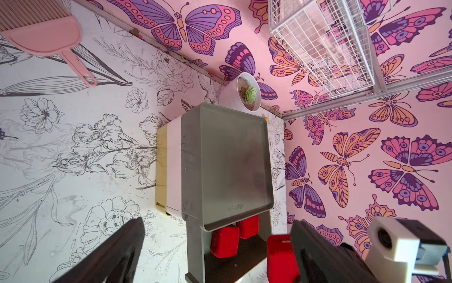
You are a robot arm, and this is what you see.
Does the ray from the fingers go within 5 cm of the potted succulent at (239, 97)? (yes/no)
No.
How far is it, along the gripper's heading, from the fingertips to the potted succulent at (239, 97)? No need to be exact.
43 cm.
